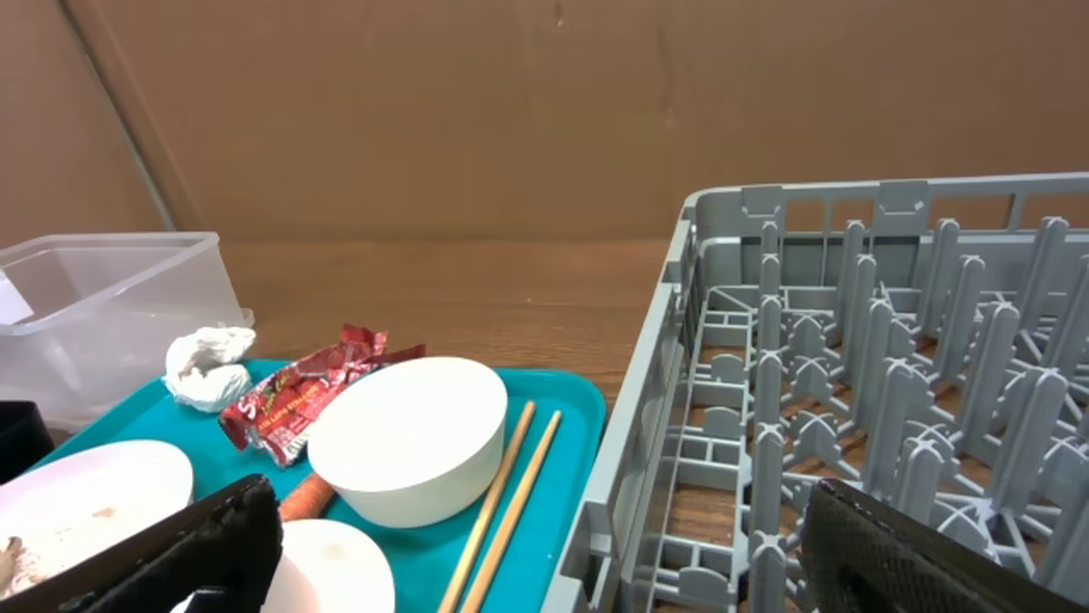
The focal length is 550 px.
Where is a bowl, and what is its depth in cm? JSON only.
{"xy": [405, 441], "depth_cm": 32.6}
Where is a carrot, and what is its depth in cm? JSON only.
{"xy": [303, 503], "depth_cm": 32.0}
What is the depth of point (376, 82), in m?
0.66
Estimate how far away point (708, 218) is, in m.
0.44
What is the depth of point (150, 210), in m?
0.90
